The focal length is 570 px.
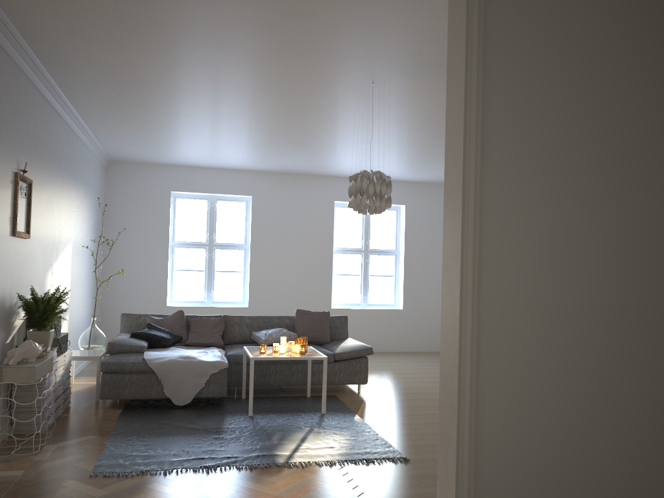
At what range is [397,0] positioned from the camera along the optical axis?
3238mm

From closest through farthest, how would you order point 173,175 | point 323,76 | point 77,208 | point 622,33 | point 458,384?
point 458,384 < point 622,33 < point 323,76 < point 77,208 < point 173,175

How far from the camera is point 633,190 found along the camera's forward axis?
6.79 ft

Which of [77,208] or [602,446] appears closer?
[602,446]

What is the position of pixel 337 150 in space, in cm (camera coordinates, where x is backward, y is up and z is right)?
(-719, 135, 7)

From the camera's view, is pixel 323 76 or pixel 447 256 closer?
pixel 447 256

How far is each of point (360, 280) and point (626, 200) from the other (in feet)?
24.5

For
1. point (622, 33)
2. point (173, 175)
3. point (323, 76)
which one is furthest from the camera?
point (173, 175)

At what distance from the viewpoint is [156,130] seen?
6.42 metres

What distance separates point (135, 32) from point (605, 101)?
118 inches

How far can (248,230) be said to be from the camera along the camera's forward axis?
904 centimetres

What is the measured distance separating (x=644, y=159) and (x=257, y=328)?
5.00 metres

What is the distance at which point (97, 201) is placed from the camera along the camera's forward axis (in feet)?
25.6

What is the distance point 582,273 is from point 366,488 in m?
1.96

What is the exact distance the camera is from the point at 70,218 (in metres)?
6.12

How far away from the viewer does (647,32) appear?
210 cm

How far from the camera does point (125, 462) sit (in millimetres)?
3639

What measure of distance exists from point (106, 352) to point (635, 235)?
462cm

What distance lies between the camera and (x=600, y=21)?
205 centimetres

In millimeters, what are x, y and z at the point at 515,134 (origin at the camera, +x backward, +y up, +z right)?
(-1963, 422, 628)

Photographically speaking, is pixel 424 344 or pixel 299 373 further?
pixel 424 344

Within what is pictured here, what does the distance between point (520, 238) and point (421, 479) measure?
210 centimetres

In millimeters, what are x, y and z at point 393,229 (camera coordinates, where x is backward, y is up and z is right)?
(-9659, 485, 1040)
